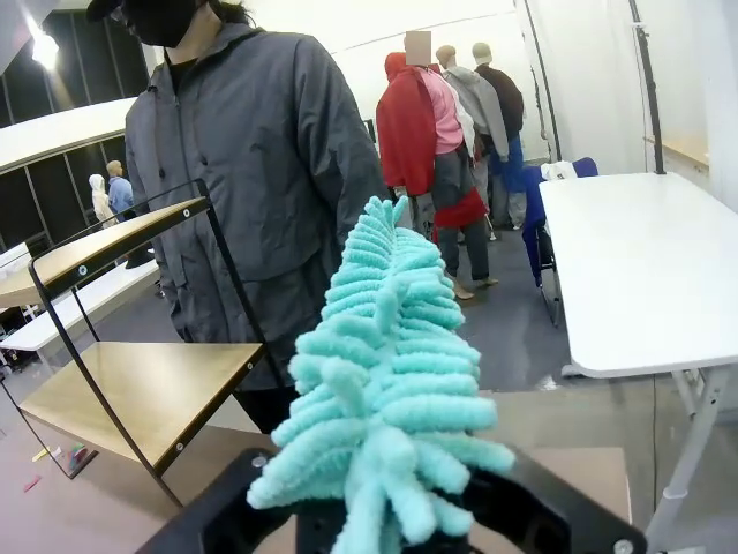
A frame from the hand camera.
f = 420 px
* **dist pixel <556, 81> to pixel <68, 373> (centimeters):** 358
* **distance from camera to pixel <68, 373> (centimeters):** 53
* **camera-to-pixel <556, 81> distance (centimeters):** 286
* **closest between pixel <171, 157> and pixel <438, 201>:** pixel <171, 157>
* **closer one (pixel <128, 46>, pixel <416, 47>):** pixel <416, 47>
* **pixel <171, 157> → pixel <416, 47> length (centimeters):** 193
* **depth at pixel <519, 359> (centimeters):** 191
